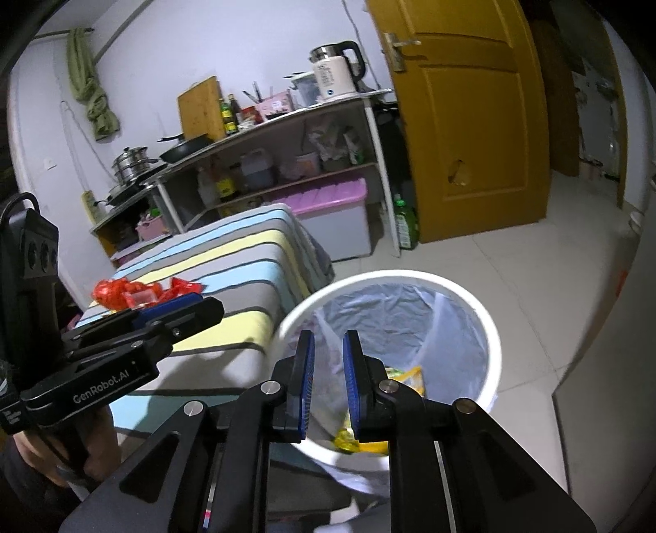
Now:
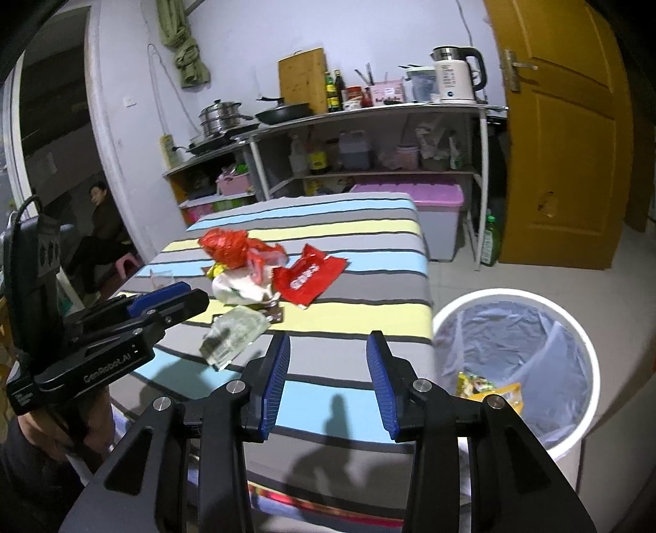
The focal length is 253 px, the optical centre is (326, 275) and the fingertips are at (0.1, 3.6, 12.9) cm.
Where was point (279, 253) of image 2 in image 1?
[151, 291]
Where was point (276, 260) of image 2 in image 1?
[149, 297]
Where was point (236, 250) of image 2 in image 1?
[115, 296]
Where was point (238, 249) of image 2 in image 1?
[116, 294]
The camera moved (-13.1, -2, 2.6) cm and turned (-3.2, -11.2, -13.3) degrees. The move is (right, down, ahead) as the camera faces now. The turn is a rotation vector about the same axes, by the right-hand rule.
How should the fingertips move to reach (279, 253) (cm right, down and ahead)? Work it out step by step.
Match in image 1: (151, 291)
Lens distortion: too large to triangulate
Depth ≈ 32.8 cm
Right of the camera = (x - centre x) * depth / focal length = (279 - 326) * 32.8 / 253 = -6.1 cm
Down from the camera = (y - centre y) * depth / focal length = (253 - 275) * 32.8 / 253 = -2.9 cm
From the fingertips = (right, down, depth) - fingertips = (-6.1, -2.9, 32.8) - (0.1, 3.6, 12.9) = (-6.2, -6.5, 19.9) cm
Between the fingers? no
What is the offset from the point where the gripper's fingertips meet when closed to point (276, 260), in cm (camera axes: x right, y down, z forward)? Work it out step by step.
Match in image 1: (149, 297)
Lens distortion: too large to triangulate
Depth ≈ 32.2 cm
Right of the camera = (x - centre x) * depth / focal length = (276 - 326) * 32.2 / 253 = -6.4 cm
Down from the camera = (y - centre y) * depth / focal length = (260 - 275) * 32.2 / 253 = -1.9 cm
From the fingertips = (right, down, depth) - fingertips = (-6.4, -1.9, 32.2) - (0.1, 3.6, 12.9) = (-6.5, -5.5, 19.3) cm
Between the fingers? no
